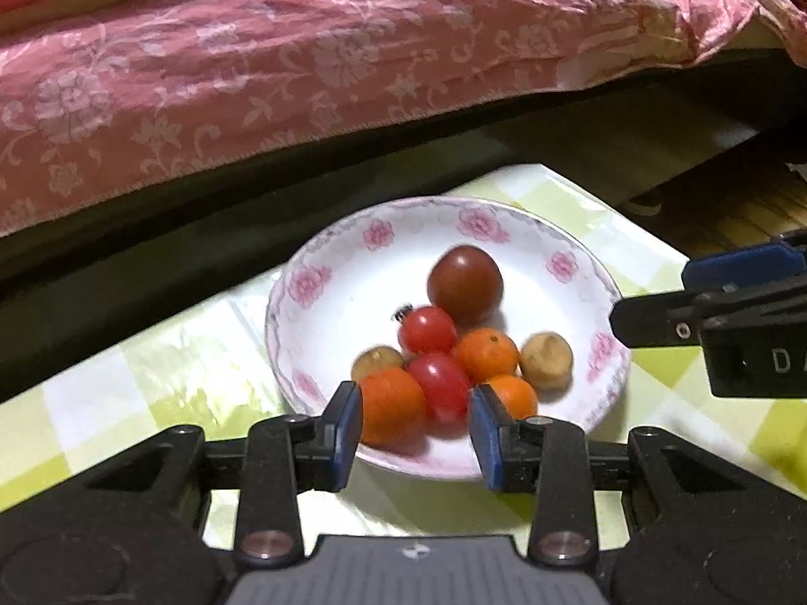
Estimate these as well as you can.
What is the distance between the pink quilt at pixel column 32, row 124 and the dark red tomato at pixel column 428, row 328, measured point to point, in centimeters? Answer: 23.9 centimeters
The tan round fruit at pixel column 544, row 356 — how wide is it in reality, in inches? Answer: 1.0 inches
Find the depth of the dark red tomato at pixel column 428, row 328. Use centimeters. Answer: 24.4 centimeters
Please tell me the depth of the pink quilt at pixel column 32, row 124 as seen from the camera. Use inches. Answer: 8.0 inches
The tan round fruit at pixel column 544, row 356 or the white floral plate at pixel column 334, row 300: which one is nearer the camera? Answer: the tan round fruit
